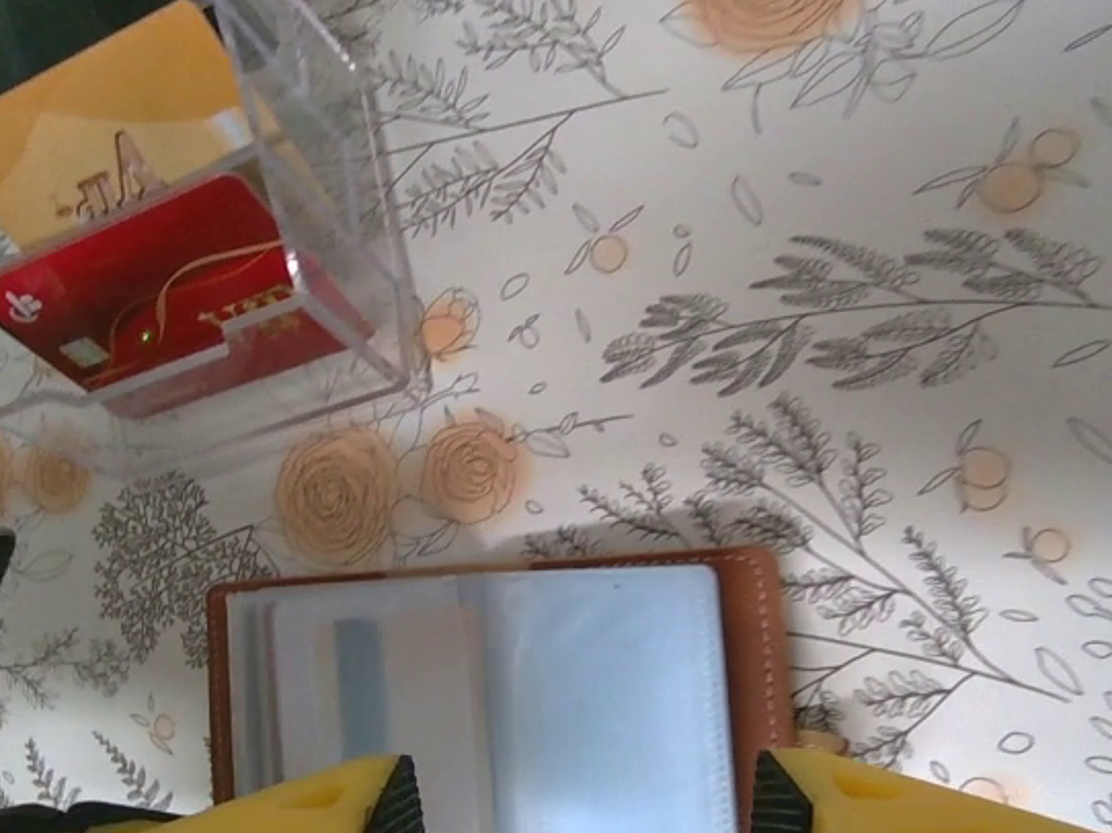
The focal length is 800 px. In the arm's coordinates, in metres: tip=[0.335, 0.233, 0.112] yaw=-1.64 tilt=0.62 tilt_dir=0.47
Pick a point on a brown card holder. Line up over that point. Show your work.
Brown card holder: pixel (747, 575)
Spot straight below the gripper: (720, 676)
Offset right in the picture ≈ 0.007 m
Offset up in the picture ≈ 0.022 m
Picture right, in the arm's axes = (cos(yaw), sin(yaw)) = (cos(-1.64), sin(-1.64)) = (-0.069, -0.998)
Picture up, in the arm's axes = (-sin(yaw), cos(yaw)) = (0.998, -0.069)
Move = offset right · picture right + offset up · picture up = 0.007 · (-0.069, -0.998) + 0.022 · (0.998, -0.069) = (0.021, -0.009) m
New position = tip + move = (0.335, 0.233) + (0.021, -0.009) = (0.356, 0.224) m
Distance to move = √(0.021² + (-0.009)²) = 0.023 m
Lined up before moving (within 0.02 m)? 0.023 ≥ 0.02, so no
